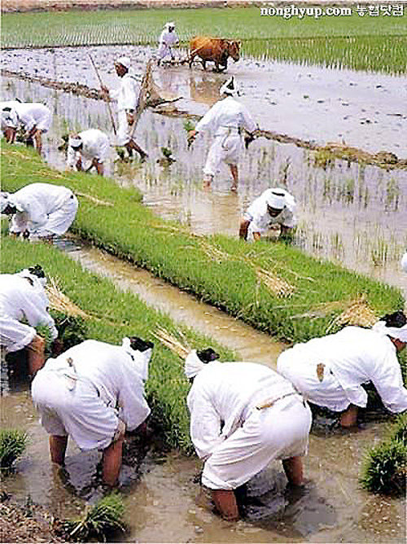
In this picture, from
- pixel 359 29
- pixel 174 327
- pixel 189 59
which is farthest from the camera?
pixel 359 29

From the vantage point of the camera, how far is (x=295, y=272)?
21.9 feet

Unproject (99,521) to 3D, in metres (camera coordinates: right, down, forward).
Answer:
(-0.43, 1.02, 3.84)

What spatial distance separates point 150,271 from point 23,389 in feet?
7.14

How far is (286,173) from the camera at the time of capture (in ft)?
35.1

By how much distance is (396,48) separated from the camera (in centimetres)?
2303

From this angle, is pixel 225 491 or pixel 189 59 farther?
pixel 189 59

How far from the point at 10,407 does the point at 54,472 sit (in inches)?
33.2

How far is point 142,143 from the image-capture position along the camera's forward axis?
1266cm

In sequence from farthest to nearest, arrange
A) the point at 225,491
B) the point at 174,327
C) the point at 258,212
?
1. the point at 258,212
2. the point at 174,327
3. the point at 225,491

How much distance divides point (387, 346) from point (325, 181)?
5637mm

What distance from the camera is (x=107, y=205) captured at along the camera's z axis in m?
8.66

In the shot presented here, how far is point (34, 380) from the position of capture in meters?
4.31

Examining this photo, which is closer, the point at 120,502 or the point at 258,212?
the point at 120,502

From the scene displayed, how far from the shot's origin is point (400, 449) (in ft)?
13.8

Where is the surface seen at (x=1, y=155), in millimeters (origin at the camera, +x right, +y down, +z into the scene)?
(-2315, -1337, 10719)

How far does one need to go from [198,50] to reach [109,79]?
290cm

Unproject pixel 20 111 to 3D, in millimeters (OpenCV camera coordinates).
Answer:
(-2232, -1954, 11438)

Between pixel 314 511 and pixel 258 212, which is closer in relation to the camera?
pixel 314 511

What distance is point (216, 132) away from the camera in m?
9.82

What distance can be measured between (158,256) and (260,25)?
83.2 feet

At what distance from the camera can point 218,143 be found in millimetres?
9727

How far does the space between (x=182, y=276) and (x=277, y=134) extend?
254 inches
